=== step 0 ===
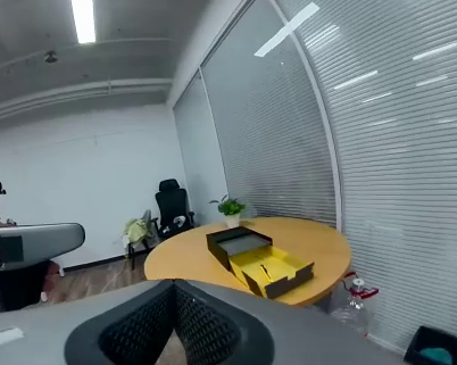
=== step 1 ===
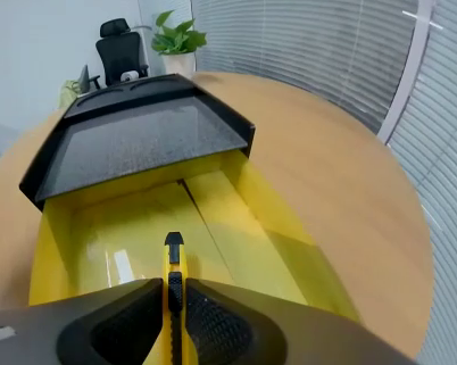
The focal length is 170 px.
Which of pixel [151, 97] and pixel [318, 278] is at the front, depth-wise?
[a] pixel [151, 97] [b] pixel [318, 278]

b

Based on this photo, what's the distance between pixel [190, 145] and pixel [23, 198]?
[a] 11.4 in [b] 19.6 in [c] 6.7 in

a

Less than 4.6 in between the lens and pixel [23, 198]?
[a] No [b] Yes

a

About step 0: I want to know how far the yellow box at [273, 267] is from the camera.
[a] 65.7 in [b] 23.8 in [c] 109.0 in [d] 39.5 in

b

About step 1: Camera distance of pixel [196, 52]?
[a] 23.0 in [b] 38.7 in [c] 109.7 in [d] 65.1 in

b

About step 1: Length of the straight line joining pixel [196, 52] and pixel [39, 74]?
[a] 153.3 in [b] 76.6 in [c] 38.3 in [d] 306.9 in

b

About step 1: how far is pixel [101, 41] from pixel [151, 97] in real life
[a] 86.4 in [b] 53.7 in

a

